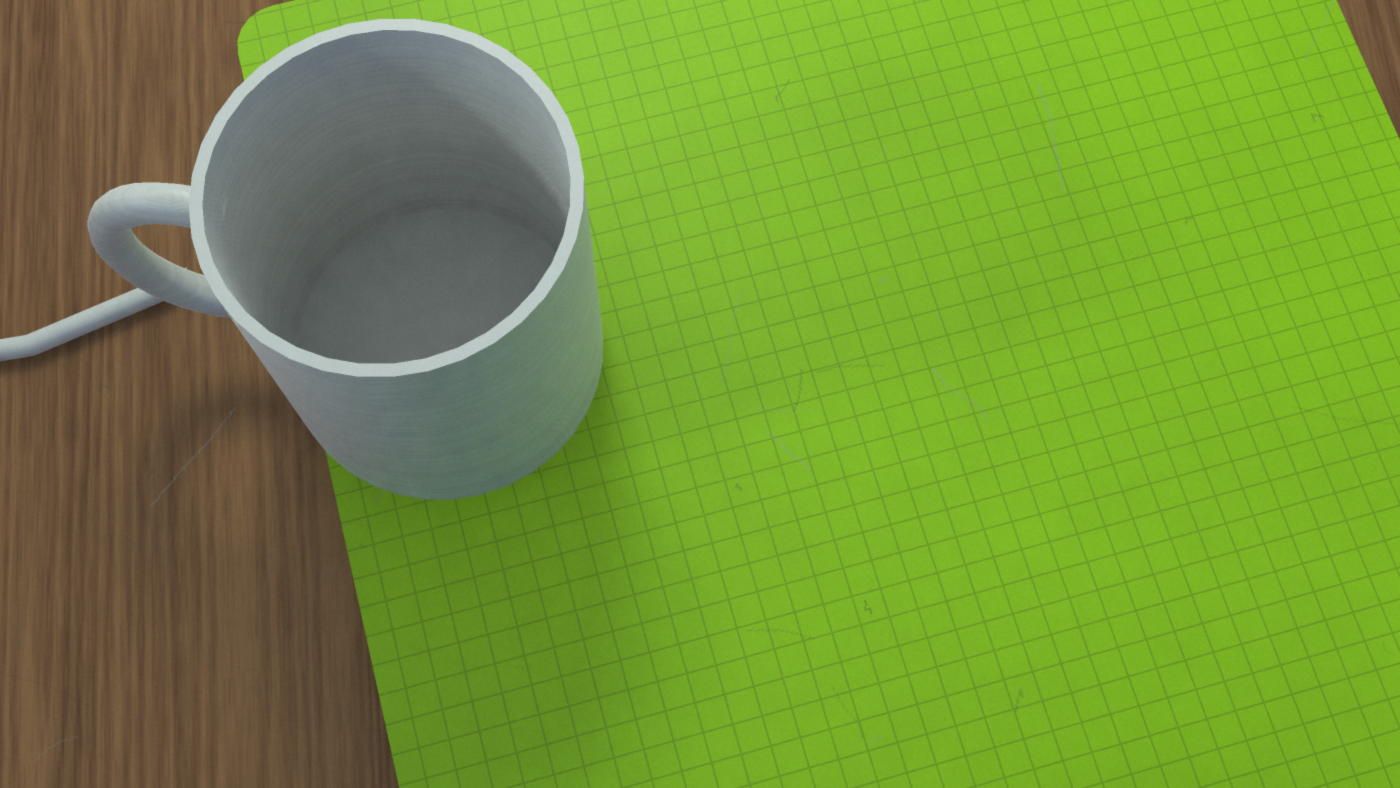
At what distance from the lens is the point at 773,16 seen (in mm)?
512

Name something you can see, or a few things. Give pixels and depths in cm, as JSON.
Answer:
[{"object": "mug", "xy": [392, 252], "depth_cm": 48.2}]

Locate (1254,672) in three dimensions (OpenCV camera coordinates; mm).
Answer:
(148, 74, 451)

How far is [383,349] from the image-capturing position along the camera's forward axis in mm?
472

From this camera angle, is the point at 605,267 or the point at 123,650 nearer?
the point at 123,650

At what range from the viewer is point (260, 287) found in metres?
0.431

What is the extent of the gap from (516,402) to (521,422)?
0.051ft

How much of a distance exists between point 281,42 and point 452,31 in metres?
0.135

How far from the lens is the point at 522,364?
1.285ft

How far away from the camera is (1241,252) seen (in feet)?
1.605

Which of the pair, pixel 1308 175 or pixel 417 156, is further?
pixel 1308 175

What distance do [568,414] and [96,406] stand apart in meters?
0.135

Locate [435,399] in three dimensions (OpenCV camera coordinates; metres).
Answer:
(-0.060, 0.001, 0.384)

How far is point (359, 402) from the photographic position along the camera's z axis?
384mm

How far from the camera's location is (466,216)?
486 mm

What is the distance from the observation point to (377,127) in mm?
435

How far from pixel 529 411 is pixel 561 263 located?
0.195 ft

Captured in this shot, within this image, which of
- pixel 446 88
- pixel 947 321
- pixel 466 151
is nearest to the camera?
pixel 446 88
